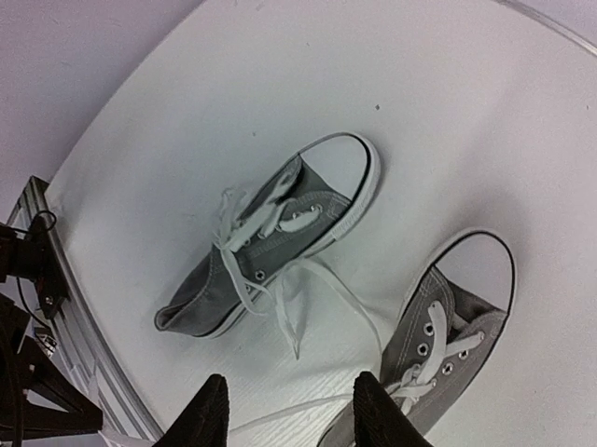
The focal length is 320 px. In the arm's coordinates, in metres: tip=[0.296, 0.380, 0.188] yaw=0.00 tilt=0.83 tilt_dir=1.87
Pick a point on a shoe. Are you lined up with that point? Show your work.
Shoe: at (454, 311)
Where the gripper would land if lowered straight down: (362, 346)
Error right in the picture ≈ 0.075 m
Error up in the picture ≈ 0.024 m
Picture right, in the arm's axes = (cos(yaw), sin(yaw)) = (cos(0.00), sin(0.00)) = (1.000, 0.000)
Picture up, in the arm's axes = (-sin(yaw), cos(yaw)) = (0.000, 1.000)
Move = error right × picture right + error up × picture up = 0.075 × (1.000, 0.000) + 0.024 × (0.000, 1.000) = (0.075, 0.024) m
Target = tip + move = (0.296, 0.380) + (0.075, 0.024) = (0.371, 0.404) m
Length of the move = √(0.075² + 0.024²) = 0.079 m
Lined up (within 0.02 m)? 0.079 ≥ 0.02, so no
